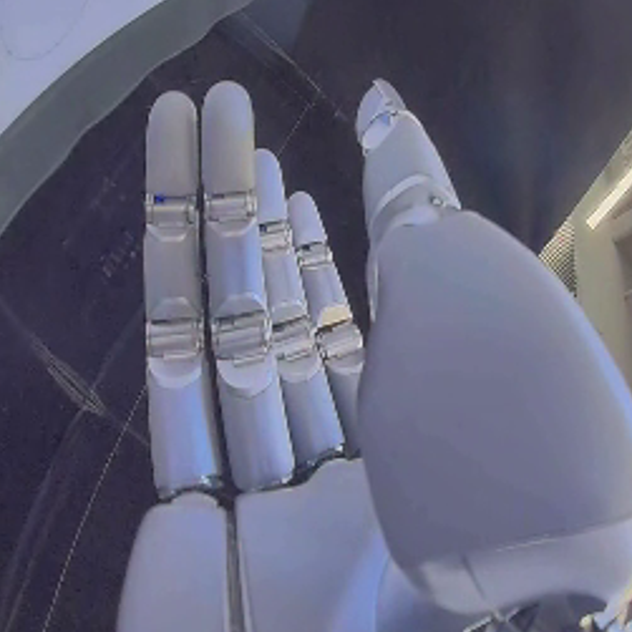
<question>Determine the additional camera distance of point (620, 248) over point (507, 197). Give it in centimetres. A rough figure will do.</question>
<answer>Point (620, 248) is farther by 111 centimeters.</answer>
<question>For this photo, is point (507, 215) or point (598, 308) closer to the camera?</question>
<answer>Point (507, 215) sits closer.</answer>
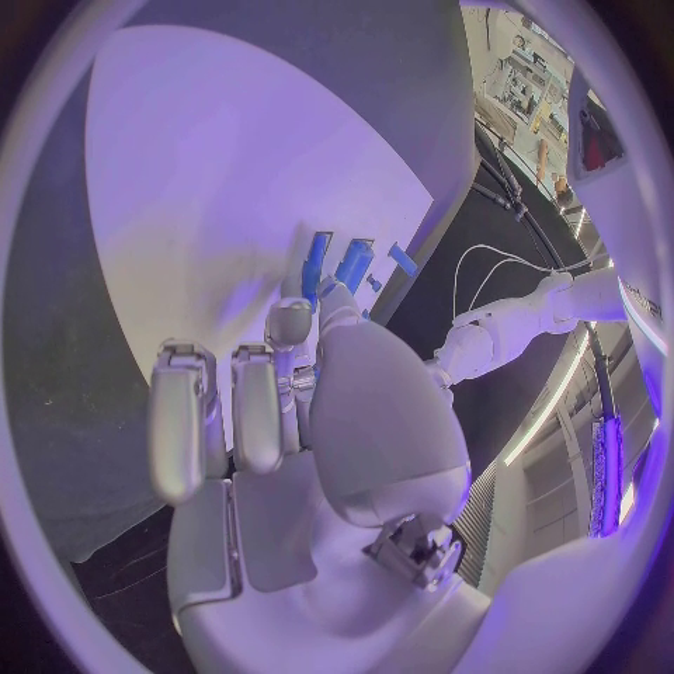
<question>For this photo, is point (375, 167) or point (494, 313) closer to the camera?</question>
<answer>Point (375, 167) sits closer.</answer>
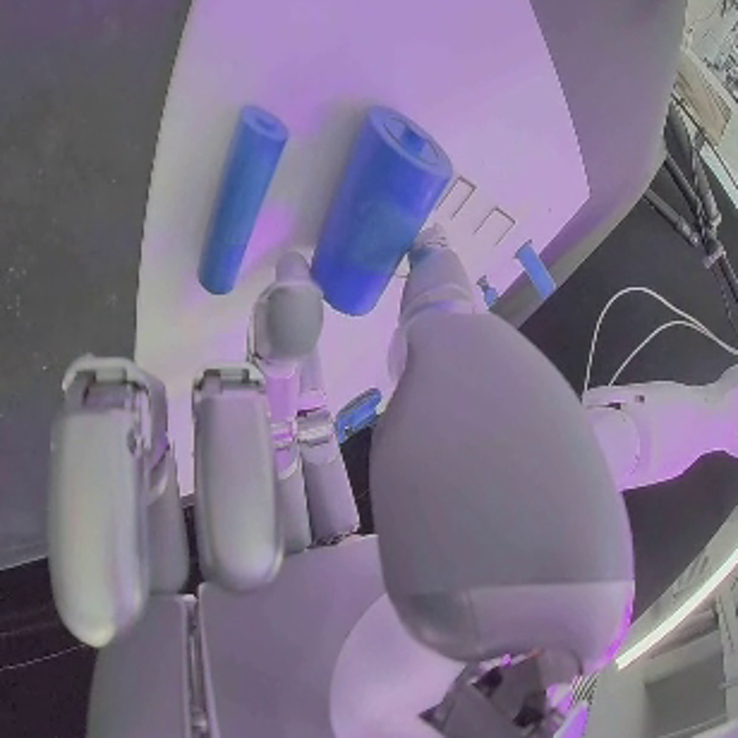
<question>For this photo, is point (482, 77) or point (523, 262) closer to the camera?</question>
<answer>Point (482, 77) sits closer.</answer>
